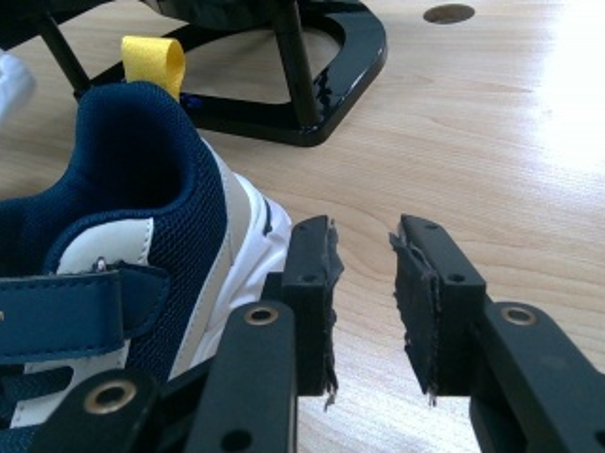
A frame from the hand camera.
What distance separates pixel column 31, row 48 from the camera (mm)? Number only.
563
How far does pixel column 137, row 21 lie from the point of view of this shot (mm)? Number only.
556
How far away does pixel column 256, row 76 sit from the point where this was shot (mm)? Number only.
377
